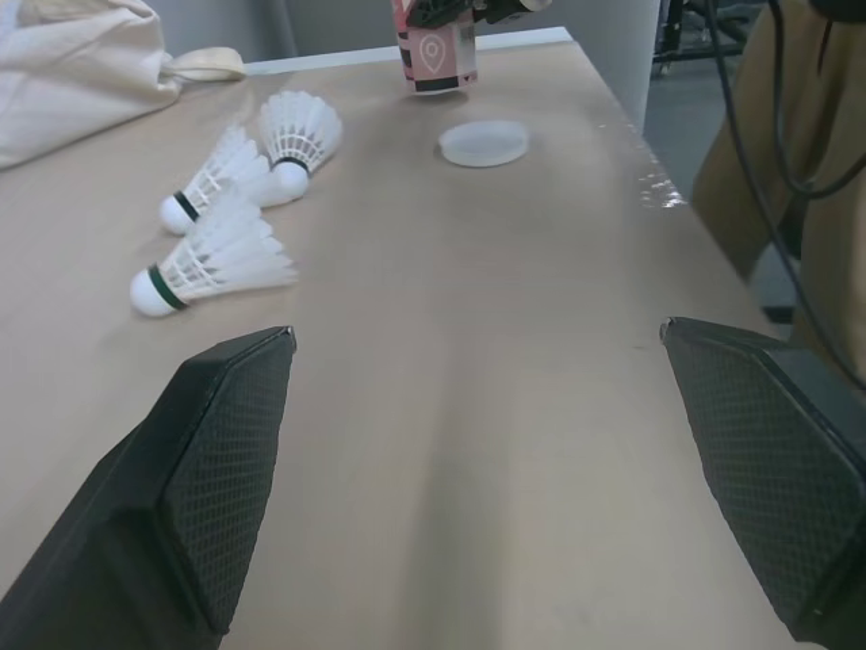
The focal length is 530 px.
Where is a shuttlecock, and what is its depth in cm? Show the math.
Location: (302, 129)
Opposite edges: (260, 113), (325, 161)
Size in the image = √((325 - 260)² + (161 - 113)²) = 81 px
Physical size ≈ 5.8 cm
Depth = focal length × physical size / size in the image = 530 × 5.8 / 81 = 38.0 cm
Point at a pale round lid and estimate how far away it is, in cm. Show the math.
Location: (476, 142)
Opposite edges: (440, 144), (528, 144)
Size in the image = 528 - 440 = 88 px
Physical size ≈ 6.8 cm
Depth = focal length × physical size / size in the image = 530 × 6.8 / 88 = 41.0 cm
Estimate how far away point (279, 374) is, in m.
0.09
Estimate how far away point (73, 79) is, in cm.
51.3
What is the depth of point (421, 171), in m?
0.39
